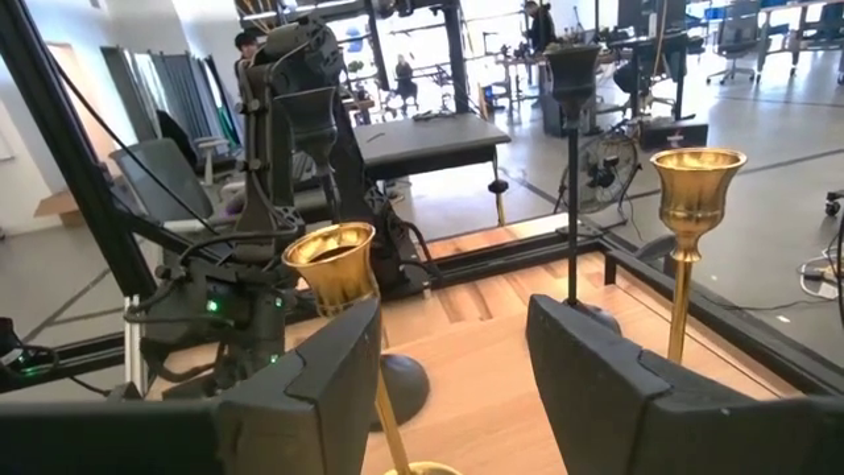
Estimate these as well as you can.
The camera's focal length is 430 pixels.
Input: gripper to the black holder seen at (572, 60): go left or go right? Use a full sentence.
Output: In this image, the black holder seen at (572, 60) sits on the gripper's right.
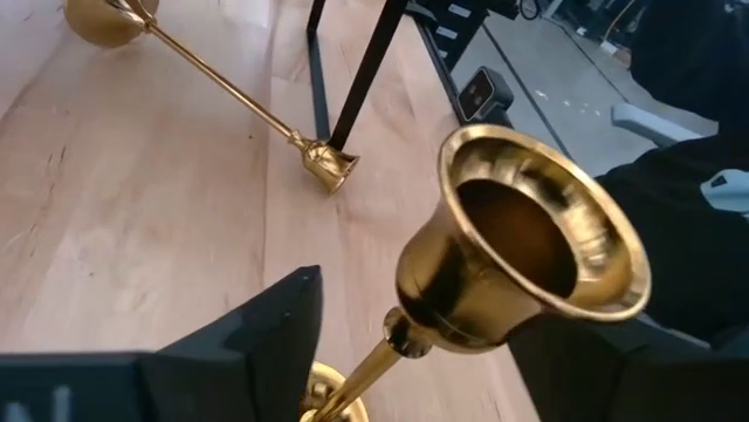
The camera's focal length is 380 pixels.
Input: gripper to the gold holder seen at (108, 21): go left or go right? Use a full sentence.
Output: In this image, the gold holder seen at (108, 21) sits on the gripper's left.
